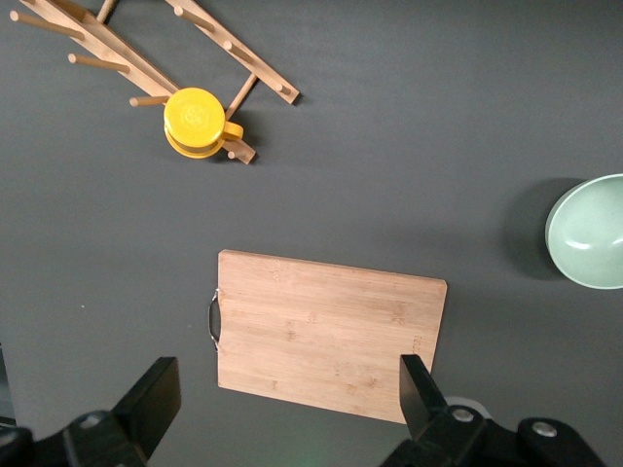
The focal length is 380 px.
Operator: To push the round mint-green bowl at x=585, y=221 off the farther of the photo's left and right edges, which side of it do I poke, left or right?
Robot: Right
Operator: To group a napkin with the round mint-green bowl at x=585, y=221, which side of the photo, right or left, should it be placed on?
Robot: Right
